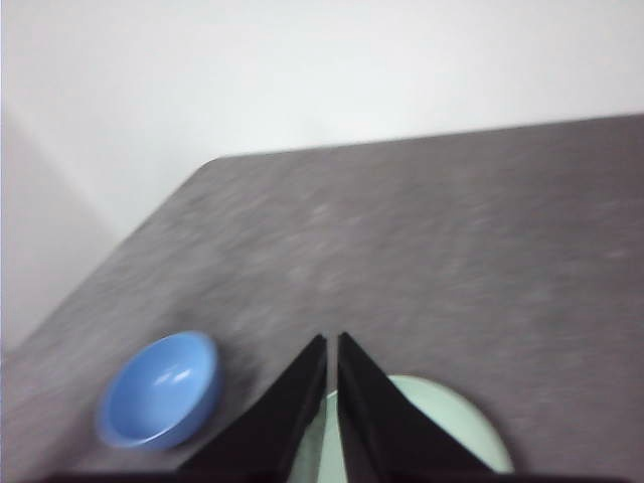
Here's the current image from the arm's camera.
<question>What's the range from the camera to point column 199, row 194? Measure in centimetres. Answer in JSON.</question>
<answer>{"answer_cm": 95}</answer>
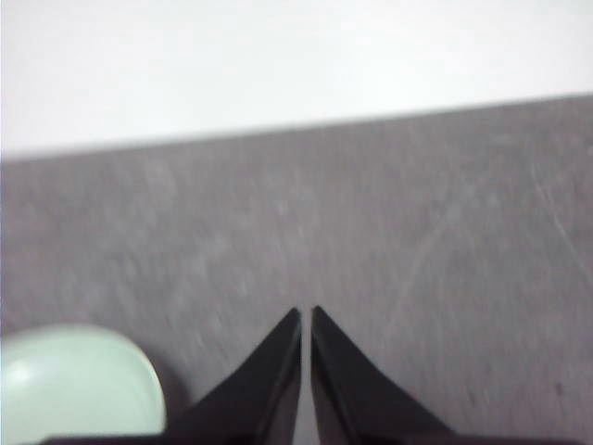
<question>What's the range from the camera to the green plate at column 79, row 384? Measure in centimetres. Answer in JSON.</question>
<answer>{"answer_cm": 30}</answer>
